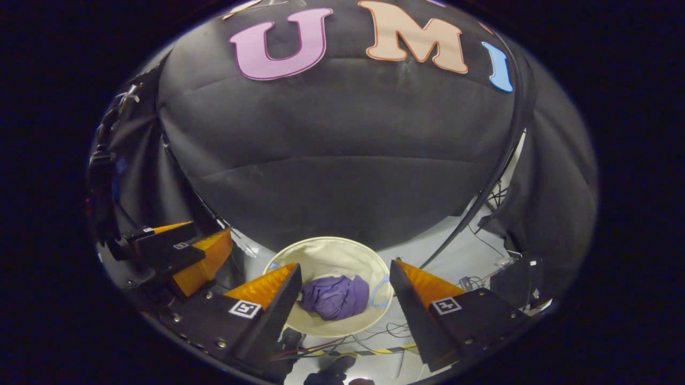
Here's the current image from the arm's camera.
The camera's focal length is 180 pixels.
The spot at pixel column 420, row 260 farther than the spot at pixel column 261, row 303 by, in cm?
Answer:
84.3 cm
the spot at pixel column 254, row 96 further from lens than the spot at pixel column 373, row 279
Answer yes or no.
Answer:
No
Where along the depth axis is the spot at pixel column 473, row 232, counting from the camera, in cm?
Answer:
102.7 cm
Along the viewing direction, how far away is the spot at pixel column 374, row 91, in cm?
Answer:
37.1 cm
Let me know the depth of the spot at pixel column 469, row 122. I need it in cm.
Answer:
42.9 cm
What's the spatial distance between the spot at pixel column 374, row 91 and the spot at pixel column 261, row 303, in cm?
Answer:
50.8 cm
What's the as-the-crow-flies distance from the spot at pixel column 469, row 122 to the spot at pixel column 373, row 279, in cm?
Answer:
68.4 cm
